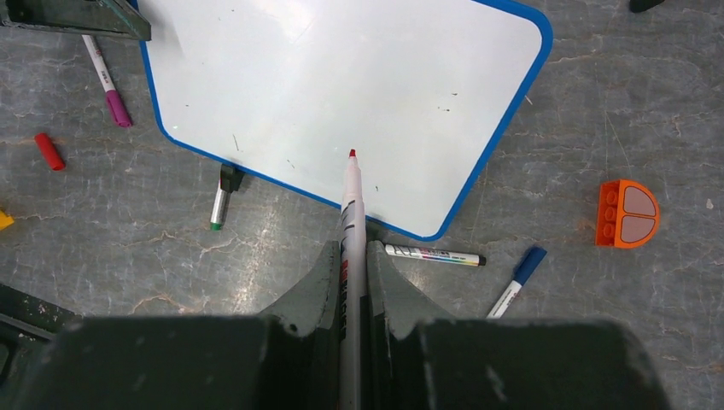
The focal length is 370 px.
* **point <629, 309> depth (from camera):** 36.0 centimeters
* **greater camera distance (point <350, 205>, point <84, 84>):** point <84, 84>
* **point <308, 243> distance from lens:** 37.9 centimeters
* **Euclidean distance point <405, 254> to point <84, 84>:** 39.6 centimeters
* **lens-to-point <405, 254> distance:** 36.5 centimeters
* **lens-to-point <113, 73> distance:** 40.4 centimeters
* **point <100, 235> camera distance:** 39.1 centimeters
